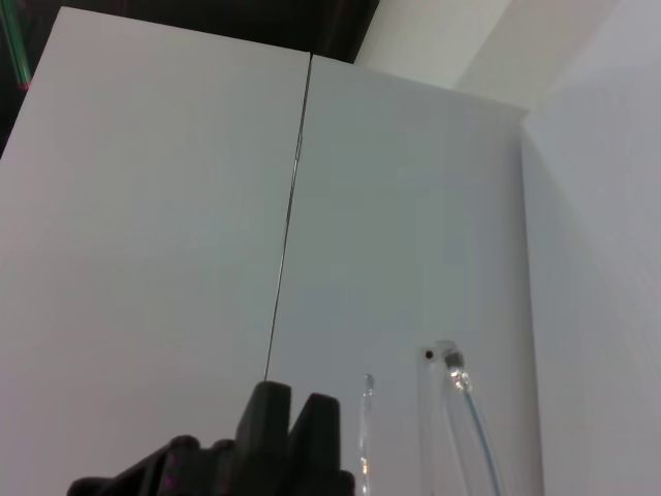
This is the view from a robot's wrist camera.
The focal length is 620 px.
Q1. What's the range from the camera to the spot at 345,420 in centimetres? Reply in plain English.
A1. Close to 79.6 centimetres.

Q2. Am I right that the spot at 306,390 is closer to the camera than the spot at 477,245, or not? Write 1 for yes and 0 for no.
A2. 1

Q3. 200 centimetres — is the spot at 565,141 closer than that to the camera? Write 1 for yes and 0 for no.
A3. 1

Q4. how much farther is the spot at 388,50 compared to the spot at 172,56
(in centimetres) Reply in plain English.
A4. My estimate is 200.3 centimetres.

